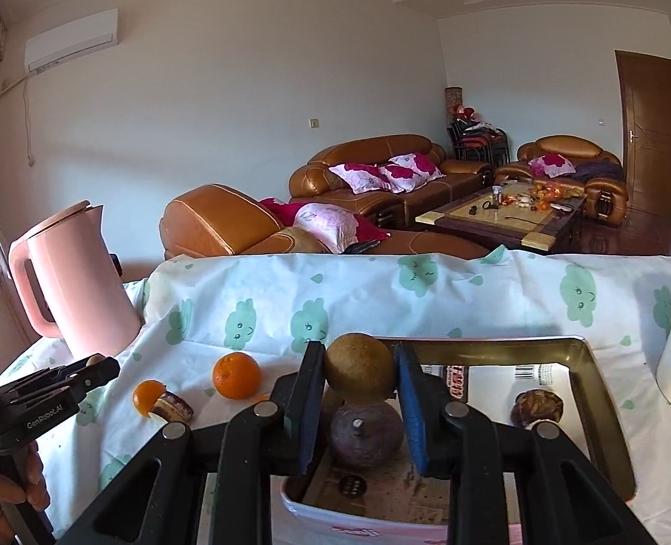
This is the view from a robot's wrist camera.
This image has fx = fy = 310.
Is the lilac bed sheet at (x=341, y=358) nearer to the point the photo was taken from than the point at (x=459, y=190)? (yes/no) not in frame
What depth would a depth sensor at the camera report for the wrinkled brown fruit at (x=537, y=408)? (in metres) 0.16 m
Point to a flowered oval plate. flowered oval plate not visible
